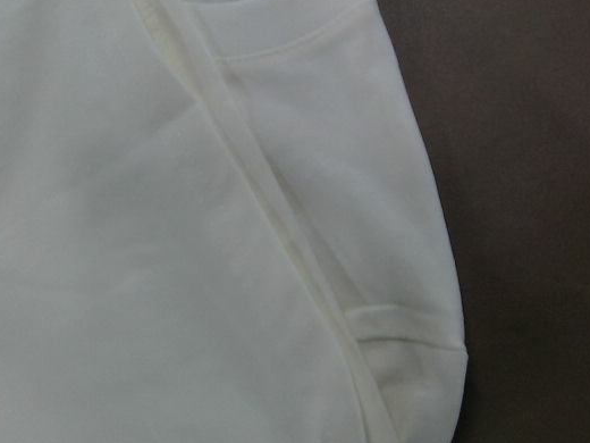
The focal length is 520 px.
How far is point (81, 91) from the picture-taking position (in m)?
0.201

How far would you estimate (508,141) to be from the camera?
0.163 meters

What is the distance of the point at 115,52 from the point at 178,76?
0.093 ft

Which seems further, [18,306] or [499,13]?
[18,306]

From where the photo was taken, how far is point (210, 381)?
18.2 cm

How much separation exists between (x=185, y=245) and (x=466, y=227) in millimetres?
96

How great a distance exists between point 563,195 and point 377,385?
0.269 ft

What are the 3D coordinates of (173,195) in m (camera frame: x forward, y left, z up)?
(0.190, 0.044, 0.009)

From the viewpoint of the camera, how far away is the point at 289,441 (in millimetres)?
171

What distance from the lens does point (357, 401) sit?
163 mm

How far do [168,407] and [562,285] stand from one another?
136 millimetres

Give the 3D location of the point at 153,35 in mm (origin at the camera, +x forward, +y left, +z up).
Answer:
(193, 52, 68)

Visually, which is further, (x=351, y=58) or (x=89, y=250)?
(x=89, y=250)

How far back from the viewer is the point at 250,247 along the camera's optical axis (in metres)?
0.181

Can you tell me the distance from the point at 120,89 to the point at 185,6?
39 mm

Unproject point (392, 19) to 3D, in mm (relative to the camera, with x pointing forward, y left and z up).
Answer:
(174, -33, 68)

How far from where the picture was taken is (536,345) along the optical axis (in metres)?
0.158

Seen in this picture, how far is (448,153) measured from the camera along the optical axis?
0.549ft

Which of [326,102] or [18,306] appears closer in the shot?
[326,102]

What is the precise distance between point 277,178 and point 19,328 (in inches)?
4.58

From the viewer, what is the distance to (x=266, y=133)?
182 millimetres
